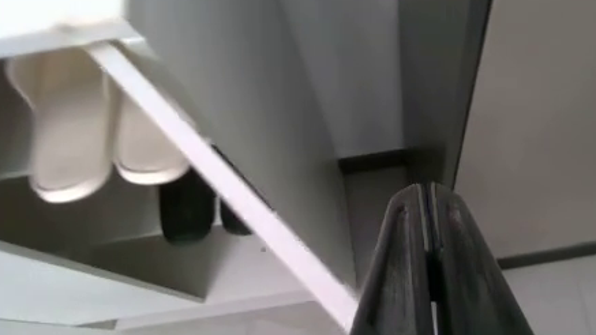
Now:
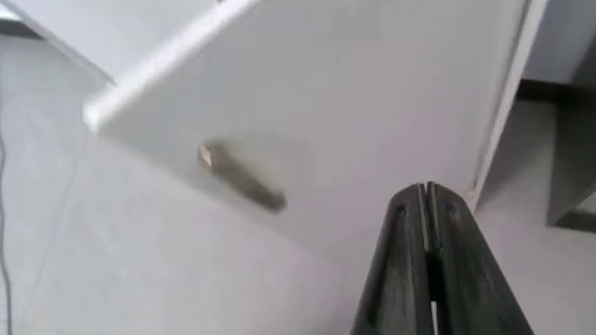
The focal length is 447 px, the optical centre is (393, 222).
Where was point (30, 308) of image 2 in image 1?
out of view
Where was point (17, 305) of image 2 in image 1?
out of view
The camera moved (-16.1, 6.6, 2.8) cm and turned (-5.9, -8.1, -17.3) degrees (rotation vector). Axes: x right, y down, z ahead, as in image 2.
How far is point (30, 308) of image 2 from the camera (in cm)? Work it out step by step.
Same point in image 1: out of view, so can't triangulate
Depth by eye ~ 114.2 cm
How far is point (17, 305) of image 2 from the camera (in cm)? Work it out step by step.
Same point in image 1: out of view, so can't triangulate
Depth by eye ~ 114.7 cm
